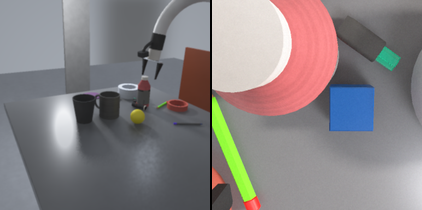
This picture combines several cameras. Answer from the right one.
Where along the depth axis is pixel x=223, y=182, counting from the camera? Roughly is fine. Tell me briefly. Pixel x=223, y=182 appears at a camera distance of 9 inches.
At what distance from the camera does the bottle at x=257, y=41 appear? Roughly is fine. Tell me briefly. Looking through the camera, the bottle at x=257, y=41 is about 3 inches away.
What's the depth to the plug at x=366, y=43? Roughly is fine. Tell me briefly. The z-distance from the camera to the plug at x=366, y=43 is 8 inches.
